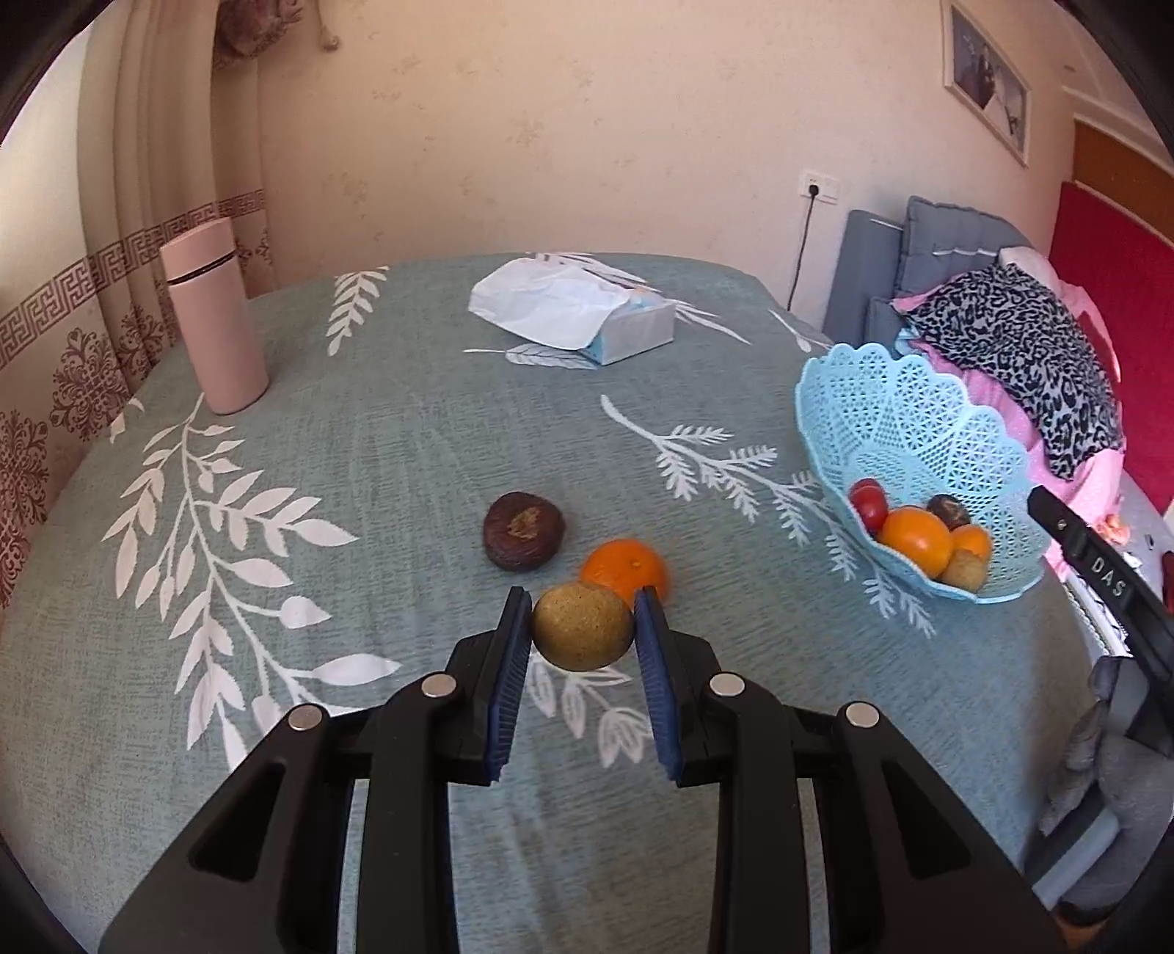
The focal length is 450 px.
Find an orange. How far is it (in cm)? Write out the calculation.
Position in the image: (624, 569)
Edges: (592, 551), (669, 591)
Size in the image = sqrt((669 - 592)^2 + (591 - 551)^2) = 87 px
Physical size ≈ 3.8 cm
Distance from the camera = focal length * physical size / size in the image = 450 * 3.8 / 87 = 19.7 cm
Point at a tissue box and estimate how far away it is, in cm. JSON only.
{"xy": [588, 312], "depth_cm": 32.8}
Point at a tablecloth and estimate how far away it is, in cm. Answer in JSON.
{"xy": [412, 456], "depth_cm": 26.8}
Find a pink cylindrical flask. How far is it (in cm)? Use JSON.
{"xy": [213, 316], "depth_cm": 24.4}
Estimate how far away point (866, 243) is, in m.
1.144
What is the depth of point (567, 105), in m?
0.778
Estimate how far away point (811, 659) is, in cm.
18.6
